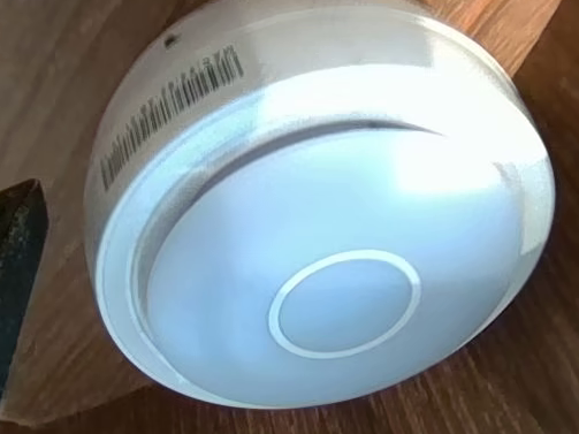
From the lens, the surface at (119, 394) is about 0.221 m away.
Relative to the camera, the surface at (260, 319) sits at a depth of 0.123 m.
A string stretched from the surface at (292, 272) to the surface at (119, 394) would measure 0.124 m.
